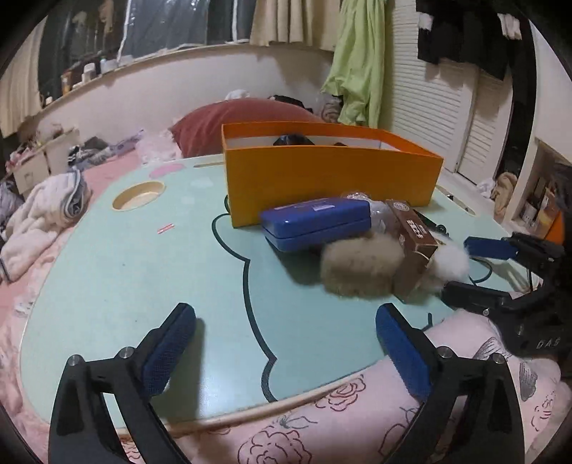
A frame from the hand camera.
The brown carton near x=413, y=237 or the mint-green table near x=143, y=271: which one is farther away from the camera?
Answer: the mint-green table
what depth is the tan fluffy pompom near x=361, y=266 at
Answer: 11.8 cm
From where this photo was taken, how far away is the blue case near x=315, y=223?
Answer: 12.4 cm
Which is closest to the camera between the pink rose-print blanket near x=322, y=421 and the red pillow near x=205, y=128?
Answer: the pink rose-print blanket
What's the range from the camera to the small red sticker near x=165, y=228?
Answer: 18.3 cm
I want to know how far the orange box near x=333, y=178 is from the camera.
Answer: 17.8 cm
